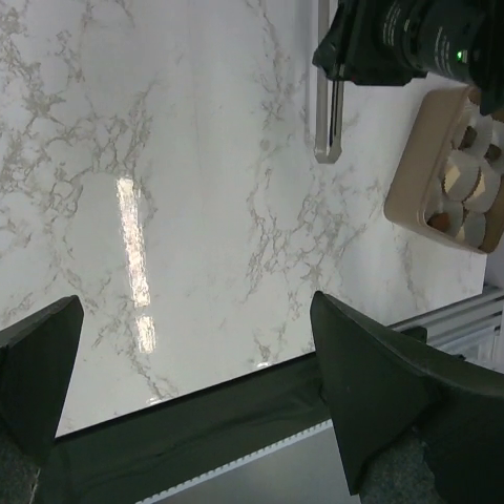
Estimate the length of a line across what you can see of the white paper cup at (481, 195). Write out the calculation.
Physical size: about 6.5 cm
Opposite edges: (475, 211), (493, 170)
Size in the image = sqrt((493 - 475)^2 + (211 - 170)^2) = 45 px
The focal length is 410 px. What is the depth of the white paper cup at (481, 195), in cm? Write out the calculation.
Depth = focal length * physical size / size in the image = 410 * 6.5 / 45 = 59.2 cm
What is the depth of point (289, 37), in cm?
44.1
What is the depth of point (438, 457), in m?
0.07
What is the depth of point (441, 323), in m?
0.67
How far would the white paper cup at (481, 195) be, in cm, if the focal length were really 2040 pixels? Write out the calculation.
Depth = focal length * physical size / size in the image = 2040 * 6.5 / 45 = 294.7 cm
